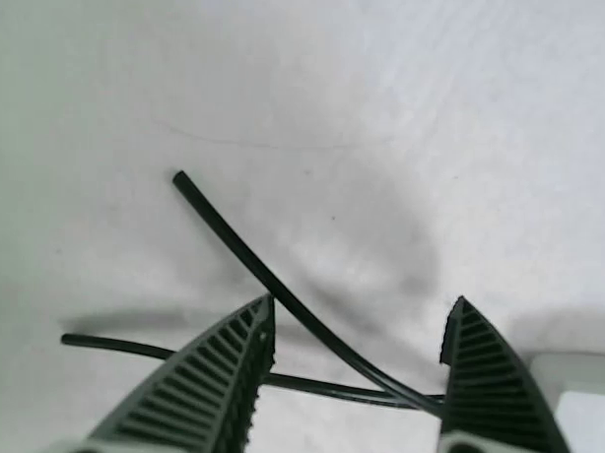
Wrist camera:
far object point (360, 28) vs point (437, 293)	point (437, 293)
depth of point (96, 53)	109 mm
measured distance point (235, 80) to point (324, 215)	42 mm
